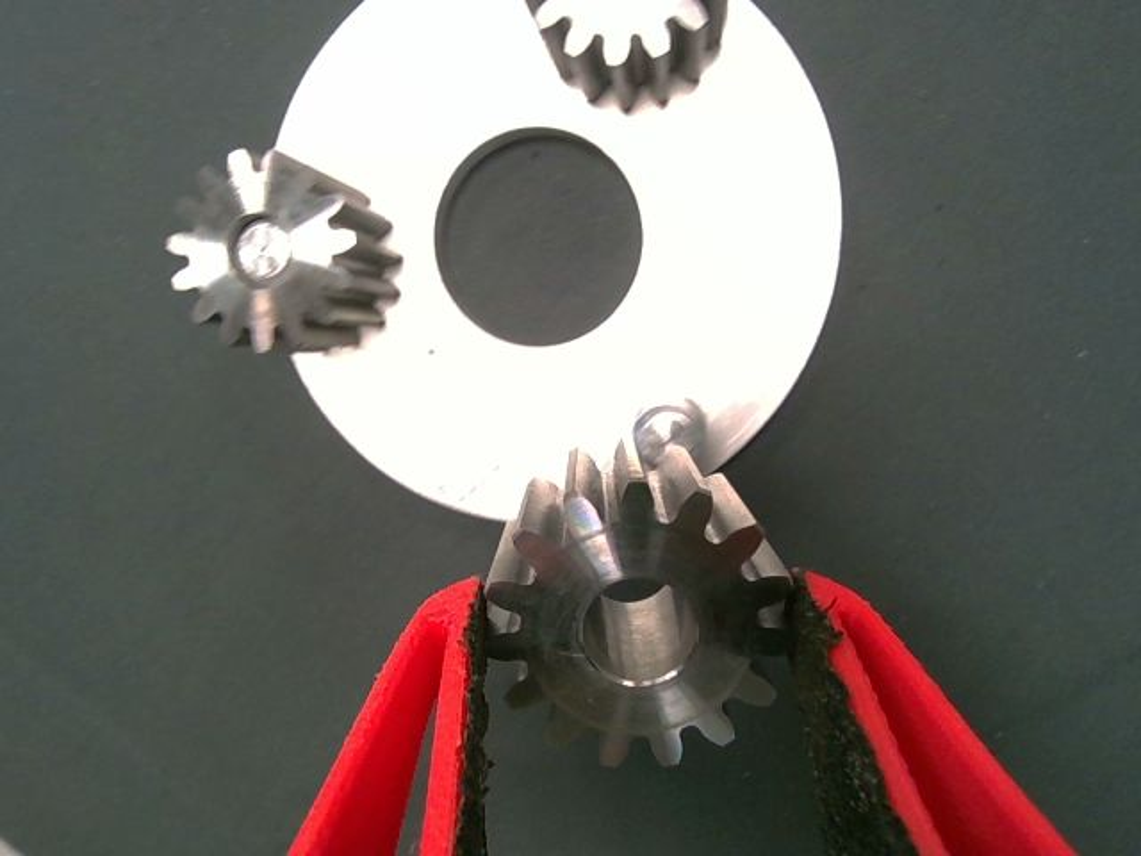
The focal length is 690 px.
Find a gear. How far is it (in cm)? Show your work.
Location: (291, 266)
Endpoints: (245, 342), (325, 177)
Size in pixels = sqrt((325 - 245)**2 + (342 - 177)**2) = 183 px
Physical size ~ 3.8 cm
Distance = focal length * physical size / size in pixels = 690 * 3.8 / 183 = 14.3 cm
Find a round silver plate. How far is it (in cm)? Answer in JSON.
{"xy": [466, 414], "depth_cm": 16.4}
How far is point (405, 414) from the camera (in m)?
0.166
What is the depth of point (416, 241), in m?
0.161
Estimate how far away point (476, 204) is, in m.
0.164
